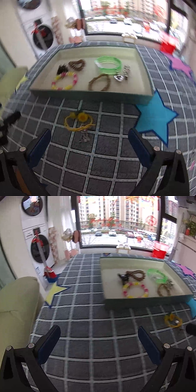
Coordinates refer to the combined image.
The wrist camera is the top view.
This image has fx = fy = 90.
Q1. Camera-to-tray located at column 92, row 94 range, in inches? A rough figure will do.
A1. It's 7 in away.

Q2. How far away does the desk located at column 107, row 151 sit from the point where this was shot, in inches? A rough figure will do.
A2. I'd say 5 in.

Q3. I need the actual distance from the desk located at column 107, row 151 to the tray located at column 92, row 94, not the on-screen one. Give it in inches. A rough figure will do.
A3. approx 4 in

Q4. How much farther than the point at column 63, row 158 is the point at column 67, row 30 from the camera, in inches? A rough figure will do.
A4. The point at column 67, row 30 sits 50 in further back.

Q5. Camera distance of the point at column 27, row 35, in inches? A rough figure will do.
A5. Close to 32 in.

Q6. what is distance of the point at column 38, row 115 to the camera
Give it in inches. A rough figure will do.
A6. Approximately 7 in.

Q7. How far are the point at column 63, row 158 and the point at column 38, row 115 from each other, in inches? A rough figure will do.
A7. The distance is about 5 in.

